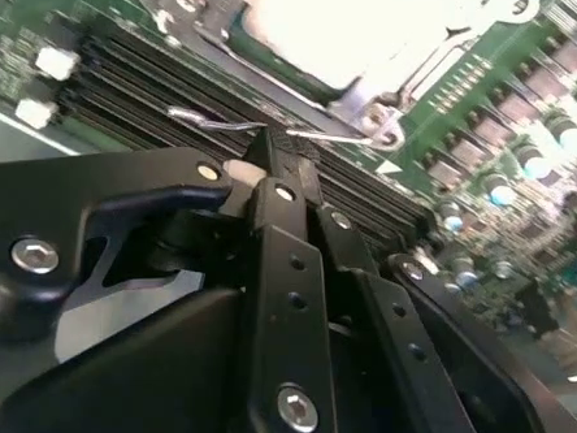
If I drew a straight line from the thin locking lever at (189, 116) to the spot at pixel (451, 245), how long would it be?
Options: 1.9 inches | 1.2 inches | 3.0 inches | 4.6 inches
Answer: 4.6 inches
Tell me the distance from the viewpoint to the spot at pixel (44, 332).
Options: 2.7 inches | 1.4 inches
Answer: 2.7 inches
How far does the spot at pixel (477, 25) lie from the point of view of this shot?
Options: 5.9 inches | 3.6 inches
Answer: 5.9 inches
Where along the depth axis is the spot at pixel (524, 424), counting from the camera?
Options: 3.6 inches | 7.6 inches | 1.7 inches | 0.8 inches
Answer: 3.6 inches
